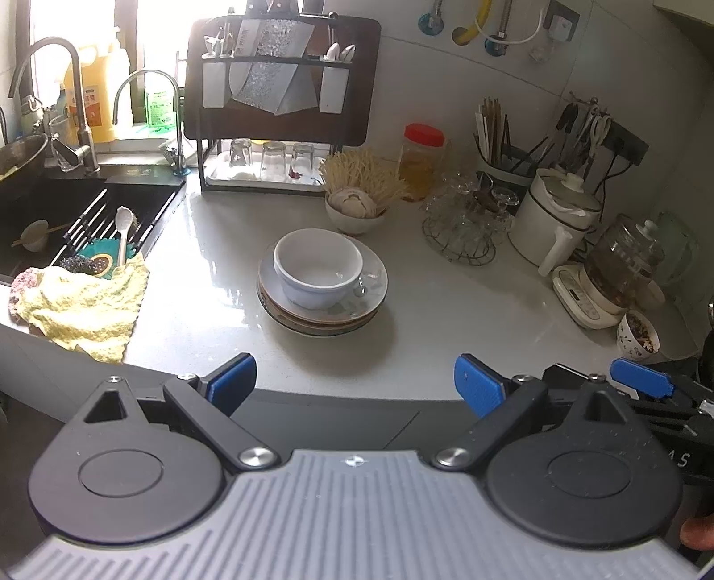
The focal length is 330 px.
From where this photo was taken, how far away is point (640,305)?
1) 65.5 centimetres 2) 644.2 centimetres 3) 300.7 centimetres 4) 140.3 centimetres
1

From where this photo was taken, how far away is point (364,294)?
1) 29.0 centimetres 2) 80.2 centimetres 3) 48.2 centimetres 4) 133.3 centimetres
3

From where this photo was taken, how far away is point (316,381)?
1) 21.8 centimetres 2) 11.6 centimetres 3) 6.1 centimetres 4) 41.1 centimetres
4

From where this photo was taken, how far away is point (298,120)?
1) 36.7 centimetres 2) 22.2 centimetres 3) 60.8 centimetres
3

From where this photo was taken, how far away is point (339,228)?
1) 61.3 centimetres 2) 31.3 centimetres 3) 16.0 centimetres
1

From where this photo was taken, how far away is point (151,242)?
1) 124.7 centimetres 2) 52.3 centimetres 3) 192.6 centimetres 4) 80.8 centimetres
2

